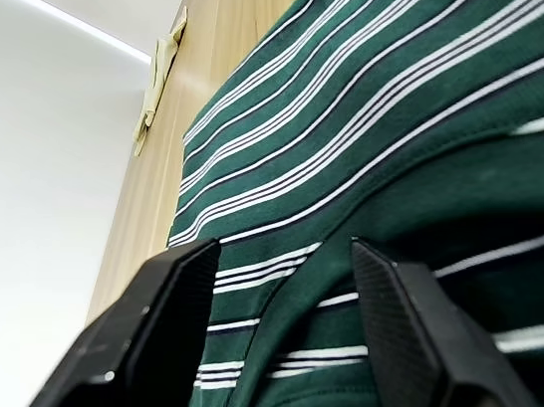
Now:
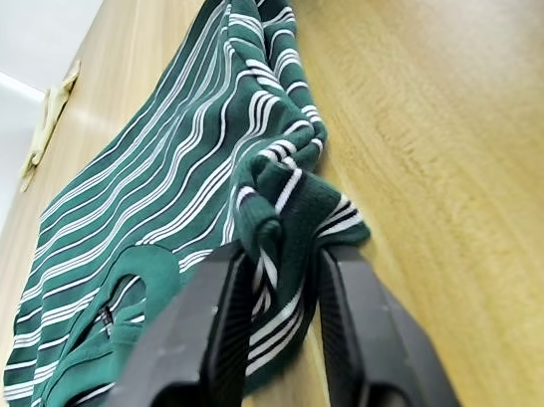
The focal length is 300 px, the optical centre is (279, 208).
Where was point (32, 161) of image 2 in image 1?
[145, 122]
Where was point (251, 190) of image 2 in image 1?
moved
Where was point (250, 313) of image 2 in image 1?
moved
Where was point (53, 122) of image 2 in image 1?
[163, 79]
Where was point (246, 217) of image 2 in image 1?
moved
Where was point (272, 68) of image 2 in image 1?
out of view
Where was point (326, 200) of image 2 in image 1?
moved
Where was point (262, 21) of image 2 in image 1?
out of view
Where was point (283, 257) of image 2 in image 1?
moved
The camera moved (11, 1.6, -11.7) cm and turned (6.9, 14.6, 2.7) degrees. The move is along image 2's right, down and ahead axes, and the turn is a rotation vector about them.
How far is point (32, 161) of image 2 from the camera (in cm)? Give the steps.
In image 1: (145, 122)
Lens distortion: small
With the camera's turn undone = (145, 122) rotated by (-6.9, -14.6, -2.7) degrees = (41, 158)
Shift in x = 41 - 32 = 9 px, too small to triangulate
Depth ~ 69.6 cm
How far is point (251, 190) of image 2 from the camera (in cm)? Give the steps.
In image 1: it moved, so can't triangulate
Depth ~ 9.0 cm
